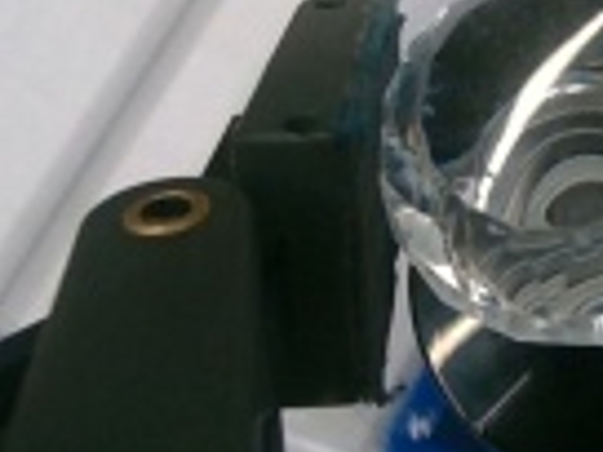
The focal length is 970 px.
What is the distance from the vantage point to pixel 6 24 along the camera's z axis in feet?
0.925

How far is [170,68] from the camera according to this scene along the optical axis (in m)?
0.257

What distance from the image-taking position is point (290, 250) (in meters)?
0.083

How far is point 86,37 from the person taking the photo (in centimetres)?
27.1

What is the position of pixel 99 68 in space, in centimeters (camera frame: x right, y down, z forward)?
(-5.1, -4.2, 26.7)

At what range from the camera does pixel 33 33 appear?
278 millimetres

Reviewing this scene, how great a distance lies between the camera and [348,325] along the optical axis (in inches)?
3.33

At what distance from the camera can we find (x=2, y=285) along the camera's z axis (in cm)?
25.7

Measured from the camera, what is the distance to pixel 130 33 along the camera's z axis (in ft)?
0.877

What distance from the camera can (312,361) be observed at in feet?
0.283

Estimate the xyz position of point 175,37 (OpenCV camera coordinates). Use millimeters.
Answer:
(-32, -49, 259)

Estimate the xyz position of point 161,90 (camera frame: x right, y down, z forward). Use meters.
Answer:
(-0.034, -0.035, 0.256)
